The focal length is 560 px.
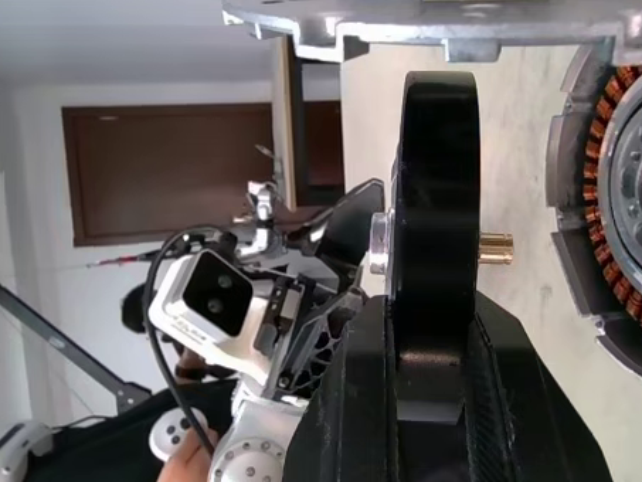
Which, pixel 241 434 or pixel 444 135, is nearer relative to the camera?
pixel 444 135

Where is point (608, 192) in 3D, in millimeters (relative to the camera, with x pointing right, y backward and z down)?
(92, -171, -16)

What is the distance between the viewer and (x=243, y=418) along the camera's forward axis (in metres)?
0.329

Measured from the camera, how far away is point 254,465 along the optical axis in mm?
323

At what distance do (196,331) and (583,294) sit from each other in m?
0.196

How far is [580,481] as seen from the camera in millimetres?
61

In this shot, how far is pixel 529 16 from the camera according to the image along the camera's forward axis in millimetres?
78

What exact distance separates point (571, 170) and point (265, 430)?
22.6 cm

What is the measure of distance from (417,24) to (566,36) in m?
0.023

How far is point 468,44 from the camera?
0.248ft

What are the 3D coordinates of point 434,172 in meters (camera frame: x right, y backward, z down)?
(0.018, -0.087, -0.011)

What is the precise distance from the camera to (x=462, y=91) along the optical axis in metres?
0.091

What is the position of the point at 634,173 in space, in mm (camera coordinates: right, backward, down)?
(94, -160, -20)

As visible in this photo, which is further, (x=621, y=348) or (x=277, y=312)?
(x=277, y=312)

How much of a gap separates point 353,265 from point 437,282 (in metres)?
0.240

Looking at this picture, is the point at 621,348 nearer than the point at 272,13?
No

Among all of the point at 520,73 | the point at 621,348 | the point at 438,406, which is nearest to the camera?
the point at 438,406

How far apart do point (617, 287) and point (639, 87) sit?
63mm

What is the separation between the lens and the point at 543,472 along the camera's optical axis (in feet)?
0.204

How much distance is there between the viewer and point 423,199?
87 mm

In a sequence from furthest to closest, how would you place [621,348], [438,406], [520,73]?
[520,73], [621,348], [438,406]

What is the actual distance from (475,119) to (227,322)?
0.236 metres

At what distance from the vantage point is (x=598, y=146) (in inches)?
6.92
